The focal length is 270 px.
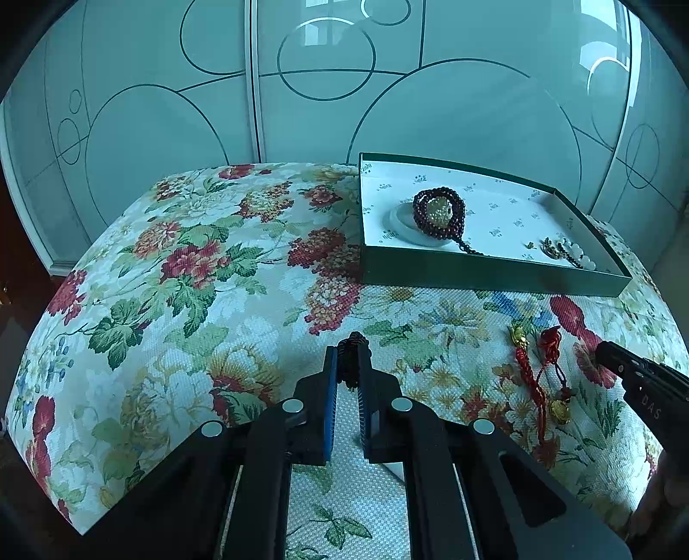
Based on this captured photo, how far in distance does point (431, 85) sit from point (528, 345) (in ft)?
1.26

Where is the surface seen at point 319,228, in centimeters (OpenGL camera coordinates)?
(-2.7, 5.7, -24.7)

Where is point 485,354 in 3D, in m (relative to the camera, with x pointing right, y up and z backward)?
(0.093, -0.044, -0.156)

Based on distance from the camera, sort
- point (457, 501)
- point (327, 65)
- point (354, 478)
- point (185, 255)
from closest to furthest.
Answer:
1. point (457, 501)
2. point (354, 478)
3. point (185, 255)
4. point (327, 65)

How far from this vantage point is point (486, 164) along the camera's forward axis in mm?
384

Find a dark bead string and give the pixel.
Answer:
(354, 343)

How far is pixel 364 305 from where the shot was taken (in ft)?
0.60

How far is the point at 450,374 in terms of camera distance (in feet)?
0.49

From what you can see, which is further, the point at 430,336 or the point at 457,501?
the point at 430,336

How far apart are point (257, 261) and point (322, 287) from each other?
0.06 metres

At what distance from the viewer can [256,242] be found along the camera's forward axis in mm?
229

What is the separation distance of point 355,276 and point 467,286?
3.54 inches

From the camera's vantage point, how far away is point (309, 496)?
9.8 centimetres

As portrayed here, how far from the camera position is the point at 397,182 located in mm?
327

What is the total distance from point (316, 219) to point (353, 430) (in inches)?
7.90

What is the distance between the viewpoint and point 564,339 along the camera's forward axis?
0.530ft

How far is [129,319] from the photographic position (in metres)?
0.16

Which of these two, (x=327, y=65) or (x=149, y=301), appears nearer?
(x=149, y=301)
